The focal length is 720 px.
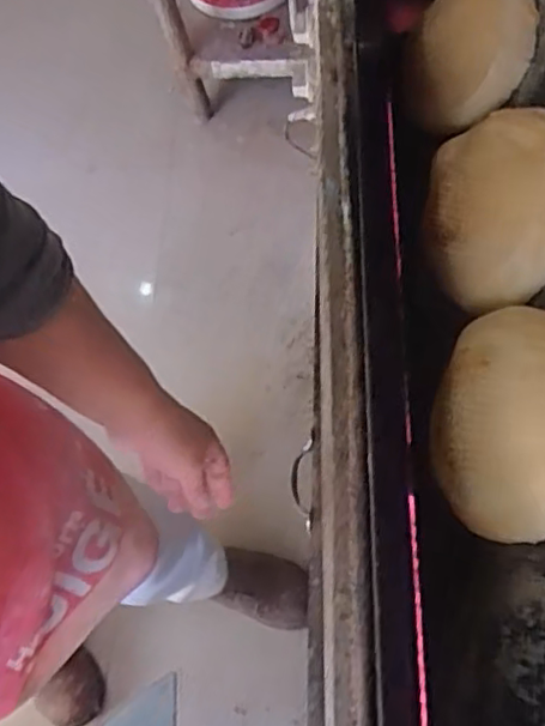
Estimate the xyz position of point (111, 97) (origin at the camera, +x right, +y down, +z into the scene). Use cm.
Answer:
(-34.9, -58.4, 154.8)

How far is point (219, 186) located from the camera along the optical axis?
1418 millimetres

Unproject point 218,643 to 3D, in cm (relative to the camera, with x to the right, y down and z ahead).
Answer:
(-7.6, 41.2, 115.5)

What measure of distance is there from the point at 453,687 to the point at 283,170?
1.099m

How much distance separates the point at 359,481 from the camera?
1.869 feet

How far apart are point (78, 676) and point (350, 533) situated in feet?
2.524

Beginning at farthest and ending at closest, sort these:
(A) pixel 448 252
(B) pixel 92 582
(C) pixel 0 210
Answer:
(B) pixel 92 582
(A) pixel 448 252
(C) pixel 0 210

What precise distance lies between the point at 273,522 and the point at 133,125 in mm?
890

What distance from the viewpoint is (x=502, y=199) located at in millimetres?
451

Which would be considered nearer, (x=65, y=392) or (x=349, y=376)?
(x=65, y=392)

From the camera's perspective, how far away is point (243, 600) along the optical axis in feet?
3.676

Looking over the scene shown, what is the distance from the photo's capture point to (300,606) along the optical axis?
111.5 cm

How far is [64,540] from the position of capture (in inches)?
25.60

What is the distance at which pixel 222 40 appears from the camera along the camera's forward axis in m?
1.274

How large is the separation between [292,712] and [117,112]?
1.190 m

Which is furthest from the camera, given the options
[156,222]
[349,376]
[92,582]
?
[156,222]

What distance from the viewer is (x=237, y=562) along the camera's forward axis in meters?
1.156

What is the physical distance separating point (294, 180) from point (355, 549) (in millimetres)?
963

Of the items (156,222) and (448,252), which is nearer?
(448,252)

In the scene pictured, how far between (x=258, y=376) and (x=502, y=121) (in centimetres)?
85.8

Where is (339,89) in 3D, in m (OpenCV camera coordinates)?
(0.067, -0.272, 0.684)

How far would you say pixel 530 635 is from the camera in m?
0.424
